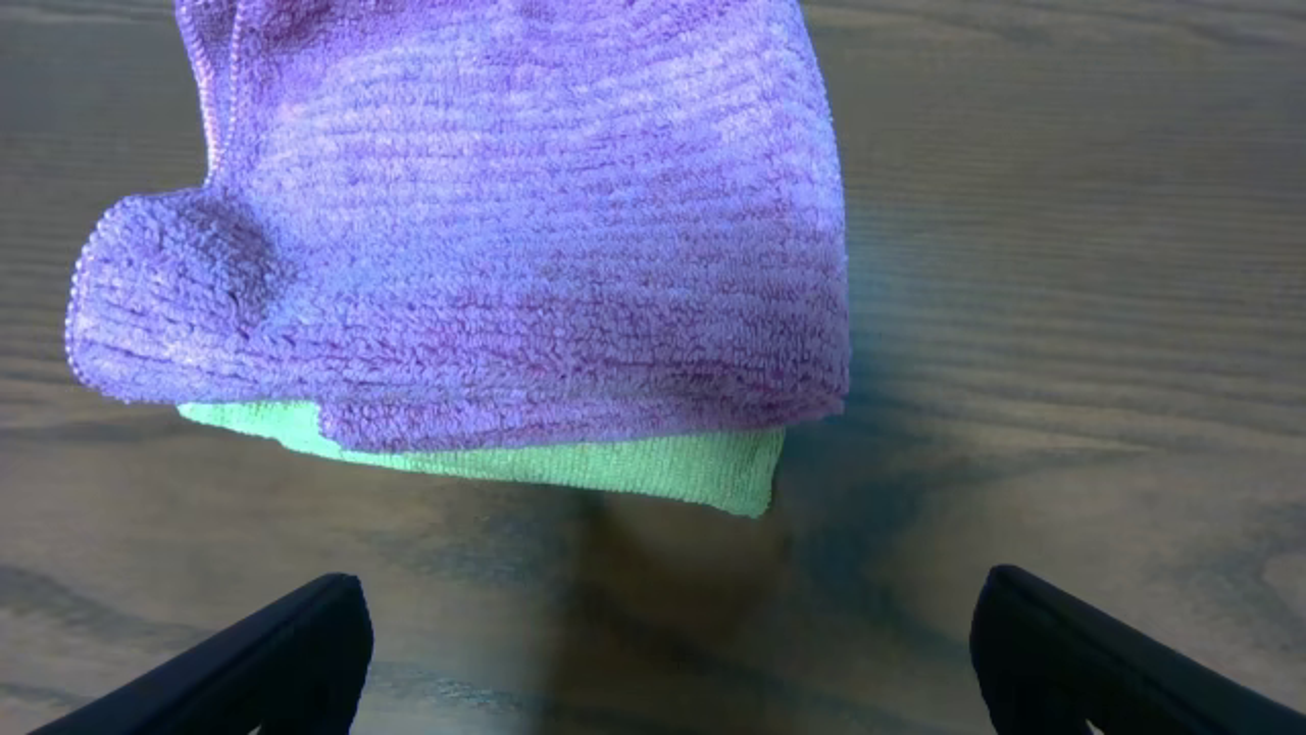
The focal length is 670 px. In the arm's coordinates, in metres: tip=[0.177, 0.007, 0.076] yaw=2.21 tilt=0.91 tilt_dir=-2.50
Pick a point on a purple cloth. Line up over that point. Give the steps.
Purple cloth: pixel (496, 252)
Spot straight below the gripper: (651, 645)
Error right in the image ≈ -0.035 m
Error up in the image ≈ 0.077 m
Image right, in the arm's axes = (cos(yaw), sin(yaw)) = (cos(2.21), sin(2.21)) = (-0.597, 0.803)
Image up, in the arm's axes = (-sin(yaw), cos(yaw)) = (-0.803, -0.597)
Move = error right * image right + error up * image up = -0.035 * (-0.597, 0.803) + 0.077 * (-0.803, -0.597) = (-0.041, -0.074) m
Target = tip + move = (0.177, 0.007) + (-0.041, -0.074) = (0.136, -0.067) m
Distance to move = sqrt((-0.041)^2 + (-0.074)^2) = 0.085 m
Lined up before the move (within 0.02 m)? 0.085 >= 0.02, so no
